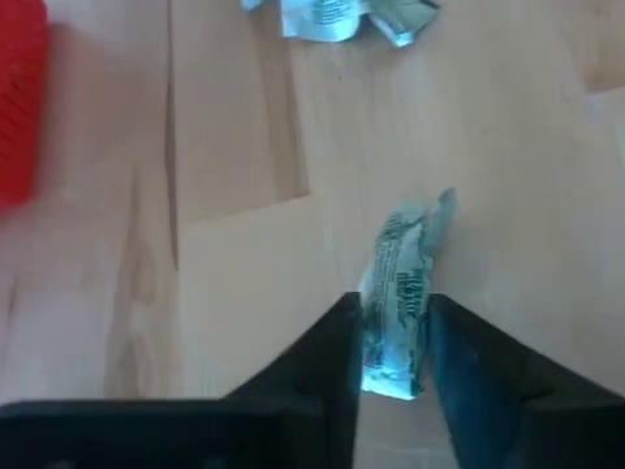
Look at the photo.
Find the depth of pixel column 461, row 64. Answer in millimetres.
130 millimeters
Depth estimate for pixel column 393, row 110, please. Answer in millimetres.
131 millimeters
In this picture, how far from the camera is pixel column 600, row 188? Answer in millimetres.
107 millimeters
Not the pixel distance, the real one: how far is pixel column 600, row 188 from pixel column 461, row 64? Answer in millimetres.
57 millimeters
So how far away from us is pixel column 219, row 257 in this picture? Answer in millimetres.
129 millimeters
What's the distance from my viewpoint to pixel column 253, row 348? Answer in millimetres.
117 millimeters
